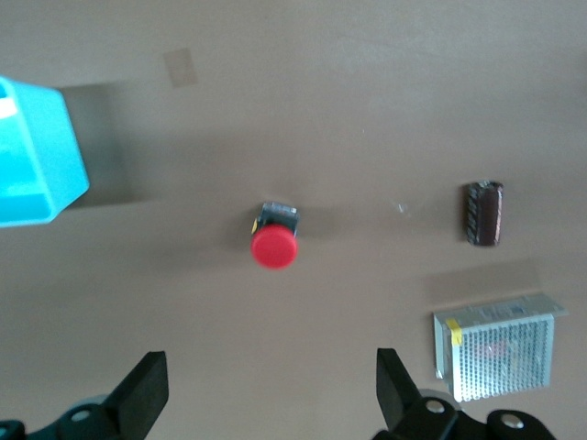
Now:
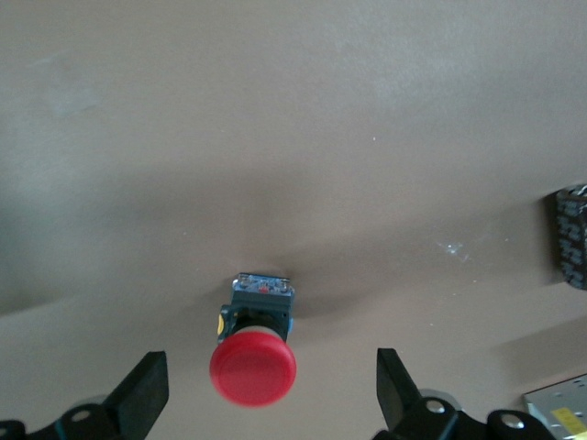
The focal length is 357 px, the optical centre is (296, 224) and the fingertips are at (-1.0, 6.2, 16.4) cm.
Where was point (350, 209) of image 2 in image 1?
[342, 172]
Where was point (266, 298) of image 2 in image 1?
[282, 216]
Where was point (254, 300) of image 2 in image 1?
[276, 215]
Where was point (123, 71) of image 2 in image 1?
[218, 65]
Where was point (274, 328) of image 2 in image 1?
[287, 230]
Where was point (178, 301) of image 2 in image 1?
[225, 213]
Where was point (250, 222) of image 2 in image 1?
[279, 170]
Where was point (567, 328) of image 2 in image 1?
[465, 272]
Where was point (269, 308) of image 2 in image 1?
[284, 221]
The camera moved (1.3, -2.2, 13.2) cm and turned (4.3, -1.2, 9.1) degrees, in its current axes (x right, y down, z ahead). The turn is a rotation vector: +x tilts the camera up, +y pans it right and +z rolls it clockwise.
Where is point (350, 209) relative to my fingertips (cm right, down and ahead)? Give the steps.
In image 1: (342, 172)
Lens distortion: small
Without the rotation = (342, 172) rotated by (-4.3, 1.2, -9.1) degrees = (343, 192)
Disparity in y = 192 - 209 = -17 px
Pixels from centre = 192 - 224 = -32 px
Depth = (focal length * move down - pixels from centre * move ahead) / disparity = (357 * (-2.2) - (-32) * 13.2) / (-17) = (-785.4 - (-422.4)) / (-17) = -363 / (-17) = 21.4 cm
Right of the camera = (x - centre x) * depth / focal length = (350 - 296) * 21.4 / 357 = 3.2 cm
Down from the camera = (y - centre y) * depth / focal length = (209 - 224) * 21.4 / 357 = -0.9 cm
From the fingertips = (right, down, depth) - fingertips = (3.2, -0.9, 21.4) - (-1.0, 6.2, 16.4) = (4.2, -7.1, 5.0) cm
Would the fingertips close on that exact spot? no
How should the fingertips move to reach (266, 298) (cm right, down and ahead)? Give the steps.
In image 1: (282, 216)
Lens distortion: small
Without the rotation = (282, 216) rotated by (-4.3, 1.2, -9.1) degrees = (290, 244)
Disparity in y = 244 - 298 = -54 px
Pixels from centre = 244 - 224 = 20 px
Depth = (focal length * move down - pixels from centre * move ahead) / disparity = (357 * (-2.2) - 20 * 13.2) / (-54) = (-785.4 - 264) / (-54) = -1049.4 / (-54) = 19.4 cm
Right of the camera = (x - centre x) * depth / focal length = (266 - 296) * 19.4 / 357 = -1.6 cm
Down from the camera = (y - centre y) * depth / focal length = (298 - 224) * 19.4 / 357 = 4.0 cm
From the fingertips = (right, down, depth) - fingertips = (-1.6, 4.0, 19.4) - (-1.0, 6.2, 16.4) = (-0.6, -2.2, 3.0) cm
Would the fingertips close on that exact spot? no
